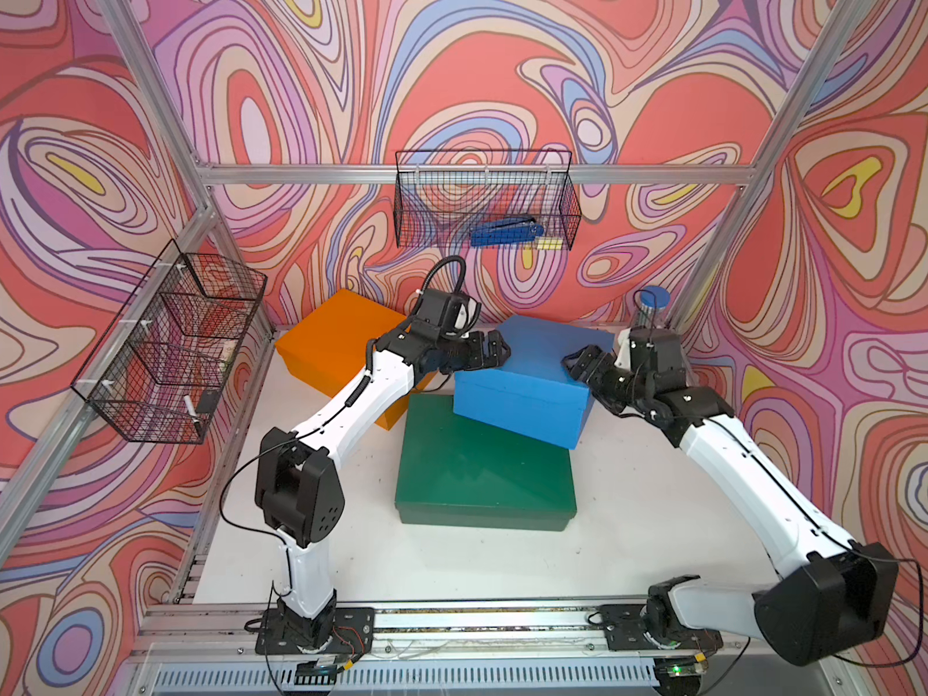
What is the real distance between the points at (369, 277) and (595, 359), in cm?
67.5
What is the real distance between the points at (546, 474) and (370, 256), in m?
0.687
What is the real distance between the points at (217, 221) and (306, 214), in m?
0.194
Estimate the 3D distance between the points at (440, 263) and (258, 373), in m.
0.758
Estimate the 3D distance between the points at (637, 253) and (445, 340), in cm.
67.4
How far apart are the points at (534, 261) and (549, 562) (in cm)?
71.7
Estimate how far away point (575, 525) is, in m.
0.859
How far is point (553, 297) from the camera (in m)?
1.192
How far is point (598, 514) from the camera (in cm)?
89.1
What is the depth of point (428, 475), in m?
0.812
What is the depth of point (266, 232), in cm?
103.1
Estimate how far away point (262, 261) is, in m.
1.098
